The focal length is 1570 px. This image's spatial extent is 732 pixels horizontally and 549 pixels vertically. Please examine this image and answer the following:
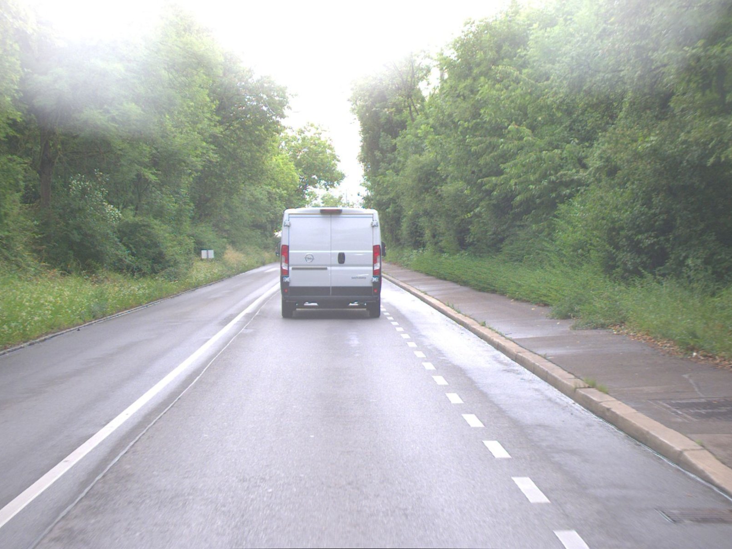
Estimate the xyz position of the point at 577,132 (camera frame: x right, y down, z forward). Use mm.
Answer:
(4794, -3208, 35650)

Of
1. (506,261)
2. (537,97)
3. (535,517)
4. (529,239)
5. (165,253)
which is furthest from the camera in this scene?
(165,253)

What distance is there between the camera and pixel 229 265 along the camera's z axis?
253 ft

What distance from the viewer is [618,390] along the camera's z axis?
50.1 ft

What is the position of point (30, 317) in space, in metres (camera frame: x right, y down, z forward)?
(-5.93, 0.75, 27.71)

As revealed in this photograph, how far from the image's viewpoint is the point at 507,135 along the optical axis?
42.2m

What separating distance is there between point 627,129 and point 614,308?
18.1 feet

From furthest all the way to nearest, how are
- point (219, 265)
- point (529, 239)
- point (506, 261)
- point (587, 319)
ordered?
point (219, 265) > point (506, 261) > point (529, 239) > point (587, 319)

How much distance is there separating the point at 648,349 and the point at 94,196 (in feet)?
99.1

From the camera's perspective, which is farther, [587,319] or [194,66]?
[194,66]

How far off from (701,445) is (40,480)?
4.80 meters

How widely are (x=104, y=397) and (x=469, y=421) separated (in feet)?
13.8

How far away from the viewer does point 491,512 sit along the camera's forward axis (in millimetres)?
9319

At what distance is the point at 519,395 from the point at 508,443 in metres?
3.86

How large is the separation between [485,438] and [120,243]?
34.3 m

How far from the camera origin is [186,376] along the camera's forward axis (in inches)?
749

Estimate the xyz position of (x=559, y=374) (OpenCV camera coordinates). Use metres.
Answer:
(2.20, 1.14, 17.87)

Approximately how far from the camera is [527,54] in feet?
136

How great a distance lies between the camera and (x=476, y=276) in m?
46.5

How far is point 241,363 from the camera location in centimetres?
2022

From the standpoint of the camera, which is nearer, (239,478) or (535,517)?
(535,517)

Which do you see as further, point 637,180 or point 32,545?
point 637,180

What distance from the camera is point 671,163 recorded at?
25749 millimetres
